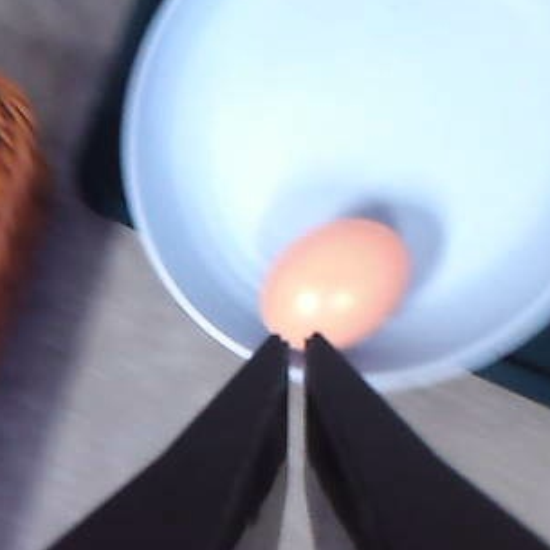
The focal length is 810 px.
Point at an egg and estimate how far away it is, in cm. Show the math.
Location: (336, 285)
Opposite edges: (294, 243), (378, 327)
Size in the image = √((378 - 294)² + (327 - 243)²) = 119 px
Real size ≈ 4.2 cm
Distance = focal length × real size / size in the image = 810 × 4.2 / 119 = 28.6 cm
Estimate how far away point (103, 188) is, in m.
0.372
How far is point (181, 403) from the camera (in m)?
0.351
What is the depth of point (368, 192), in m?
0.325
